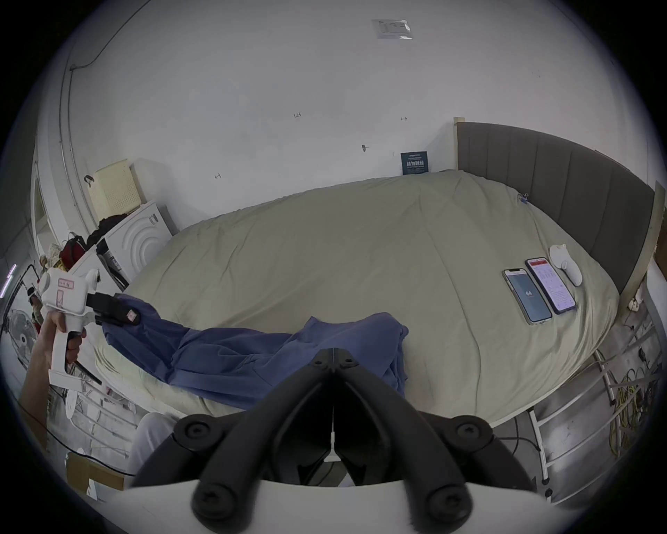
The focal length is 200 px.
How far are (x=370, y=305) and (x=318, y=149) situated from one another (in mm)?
1046

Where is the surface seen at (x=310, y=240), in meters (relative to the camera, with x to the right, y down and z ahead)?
(-0.071, -0.082, 0.587)

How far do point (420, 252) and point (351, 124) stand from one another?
3.113 ft

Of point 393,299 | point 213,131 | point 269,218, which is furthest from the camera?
point 213,131

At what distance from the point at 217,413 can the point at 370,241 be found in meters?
0.515

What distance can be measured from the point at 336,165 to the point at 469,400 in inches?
48.49

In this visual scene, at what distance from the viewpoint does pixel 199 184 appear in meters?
1.145

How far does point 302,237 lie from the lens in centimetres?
61.1

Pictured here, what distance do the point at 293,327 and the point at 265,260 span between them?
0.890 feet

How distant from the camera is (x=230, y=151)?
1.027m

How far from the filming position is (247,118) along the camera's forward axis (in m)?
0.905

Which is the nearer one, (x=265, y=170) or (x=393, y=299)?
(x=393, y=299)

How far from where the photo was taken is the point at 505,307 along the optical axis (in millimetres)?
271

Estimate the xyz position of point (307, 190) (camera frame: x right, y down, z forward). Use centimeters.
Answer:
(-17.1, -49.5, 120.1)

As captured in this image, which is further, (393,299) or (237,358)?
(393,299)

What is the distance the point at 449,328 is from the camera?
28.1 cm

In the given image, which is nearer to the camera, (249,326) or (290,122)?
(249,326)

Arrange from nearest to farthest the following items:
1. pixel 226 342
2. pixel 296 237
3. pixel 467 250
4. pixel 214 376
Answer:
1. pixel 214 376
2. pixel 226 342
3. pixel 467 250
4. pixel 296 237

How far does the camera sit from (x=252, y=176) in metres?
1.135

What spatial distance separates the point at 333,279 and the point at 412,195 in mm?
523

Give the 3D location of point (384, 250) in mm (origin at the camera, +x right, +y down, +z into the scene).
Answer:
(125, -40, 473)

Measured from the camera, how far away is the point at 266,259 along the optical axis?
1.820 ft

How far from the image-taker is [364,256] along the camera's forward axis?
1.549 ft
